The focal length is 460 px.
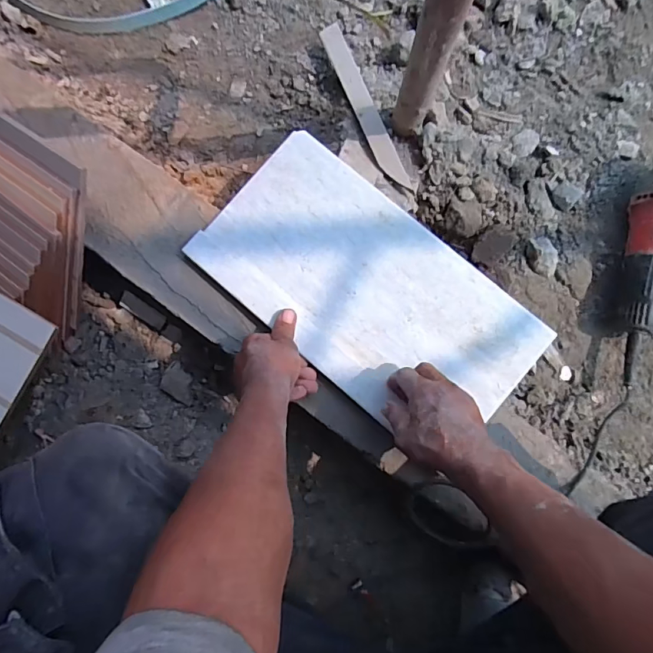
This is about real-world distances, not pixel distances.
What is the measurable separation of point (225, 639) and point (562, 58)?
2.863ft

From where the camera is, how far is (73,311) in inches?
24.46

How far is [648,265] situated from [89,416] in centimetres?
79.0

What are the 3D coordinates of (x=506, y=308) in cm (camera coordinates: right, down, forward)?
(20.9, -2.1, 53.0)

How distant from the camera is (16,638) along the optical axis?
0.884ft

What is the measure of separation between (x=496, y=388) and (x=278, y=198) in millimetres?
343

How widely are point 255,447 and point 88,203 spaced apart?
401 mm

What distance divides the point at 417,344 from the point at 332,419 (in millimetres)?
134

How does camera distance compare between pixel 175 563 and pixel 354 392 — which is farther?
pixel 354 392

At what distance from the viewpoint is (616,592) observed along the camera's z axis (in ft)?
0.868

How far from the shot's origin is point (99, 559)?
294 millimetres

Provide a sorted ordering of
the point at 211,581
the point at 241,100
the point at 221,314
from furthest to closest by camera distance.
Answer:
the point at 241,100
the point at 221,314
the point at 211,581

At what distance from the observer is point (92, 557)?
293 millimetres

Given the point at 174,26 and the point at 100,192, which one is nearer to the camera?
the point at 100,192

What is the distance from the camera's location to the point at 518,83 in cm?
71.2

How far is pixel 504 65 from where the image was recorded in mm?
719

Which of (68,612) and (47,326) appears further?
(47,326)

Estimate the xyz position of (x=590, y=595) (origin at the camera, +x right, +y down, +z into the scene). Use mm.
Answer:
(159, 163, 272)

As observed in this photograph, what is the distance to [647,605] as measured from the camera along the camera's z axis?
0.252 metres

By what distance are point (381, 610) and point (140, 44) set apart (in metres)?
0.901

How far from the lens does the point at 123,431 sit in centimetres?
35.8

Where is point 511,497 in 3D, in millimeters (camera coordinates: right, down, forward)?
(138, 128, 338)

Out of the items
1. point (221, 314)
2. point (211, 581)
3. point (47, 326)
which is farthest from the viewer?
point (221, 314)
